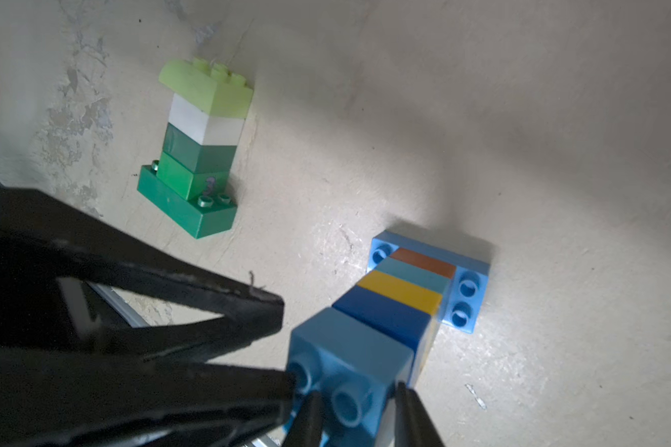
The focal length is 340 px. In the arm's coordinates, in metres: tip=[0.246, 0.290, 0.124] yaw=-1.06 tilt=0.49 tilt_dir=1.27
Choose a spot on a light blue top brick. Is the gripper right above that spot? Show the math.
Light blue top brick: at (353, 358)
Spot straight below the gripper: (362, 416)
Error right in the image ≈ 0.000 m
Error up in the image ≈ 0.018 m
Image right, in the arm's axes = (cos(yaw), sin(yaw)) = (cos(-1.06), sin(-1.06)) = (0.489, -0.872)
Image up, in the arm's axes = (-sin(yaw), cos(yaw)) = (0.872, 0.489)
Move = error right × image right + error up × image up = 0.000 × (0.489, -0.872) + 0.018 × (0.872, 0.489) = (0.016, 0.009) m
Target = tip + move = (0.246, 0.290) + (0.016, 0.009) = (0.262, 0.299) m
Distance to move = √(0.016² + 0.009²) = 0.018 m
Lined up (within 0.02 m)? 0.018 < 0.02, so yes
